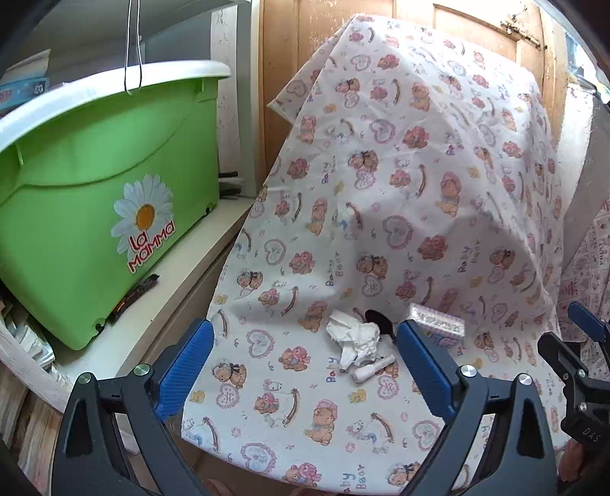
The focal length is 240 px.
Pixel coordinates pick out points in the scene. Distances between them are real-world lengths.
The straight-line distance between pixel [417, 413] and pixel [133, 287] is 38.4 cm.
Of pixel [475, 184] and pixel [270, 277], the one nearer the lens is pixel [475, 184].
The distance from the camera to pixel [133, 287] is 26.1 cm.
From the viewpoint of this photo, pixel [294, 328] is 26.6 cm away.
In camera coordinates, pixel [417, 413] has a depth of 18.3 cm.
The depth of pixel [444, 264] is 22.5 cm.
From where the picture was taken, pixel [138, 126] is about 18.5 cm away.
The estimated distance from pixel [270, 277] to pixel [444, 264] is 20.9 cm.
